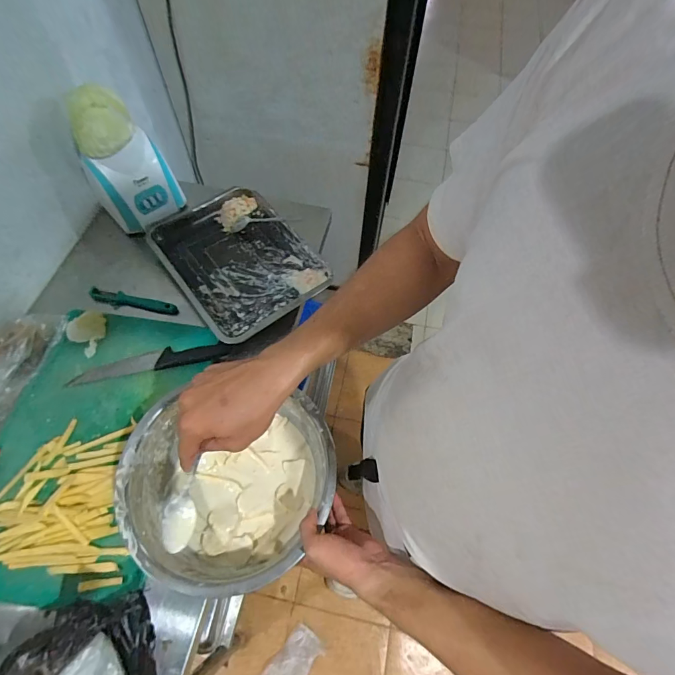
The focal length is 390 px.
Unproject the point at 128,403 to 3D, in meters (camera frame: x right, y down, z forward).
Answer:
(-0.341, 0.108, 0.637)

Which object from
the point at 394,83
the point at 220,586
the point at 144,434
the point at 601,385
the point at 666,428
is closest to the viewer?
the point at 666,428

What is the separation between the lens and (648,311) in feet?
0.519

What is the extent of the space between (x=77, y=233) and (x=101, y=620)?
67.1 cm

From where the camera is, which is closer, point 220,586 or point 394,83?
point 220,586

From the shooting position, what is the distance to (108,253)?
783 mm

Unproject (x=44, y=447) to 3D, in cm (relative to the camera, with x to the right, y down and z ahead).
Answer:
(-44.4, 16.6, 59.2)

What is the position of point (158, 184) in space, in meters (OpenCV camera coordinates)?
(-0.352, -0.300, 0.766)

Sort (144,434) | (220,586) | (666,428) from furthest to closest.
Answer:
(144,434) → (220,586) → (666,428)

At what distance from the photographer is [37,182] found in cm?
66.9

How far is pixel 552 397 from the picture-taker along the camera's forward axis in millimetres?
200

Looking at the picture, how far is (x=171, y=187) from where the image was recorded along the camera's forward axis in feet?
2.622

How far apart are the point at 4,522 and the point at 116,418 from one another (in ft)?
0.610

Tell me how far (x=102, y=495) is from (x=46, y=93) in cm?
64.3

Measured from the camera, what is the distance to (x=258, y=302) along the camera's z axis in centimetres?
75.3

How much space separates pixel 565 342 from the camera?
0.624 ft

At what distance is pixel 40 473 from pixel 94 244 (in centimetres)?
44.5

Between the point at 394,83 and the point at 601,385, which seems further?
the point at 394,83

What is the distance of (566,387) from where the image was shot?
19.1 cm

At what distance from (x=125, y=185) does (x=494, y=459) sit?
0.785 meters

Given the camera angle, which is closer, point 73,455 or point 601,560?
point 601,560

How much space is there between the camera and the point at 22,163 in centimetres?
63.6

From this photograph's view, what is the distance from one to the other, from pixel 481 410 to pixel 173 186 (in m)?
0.784
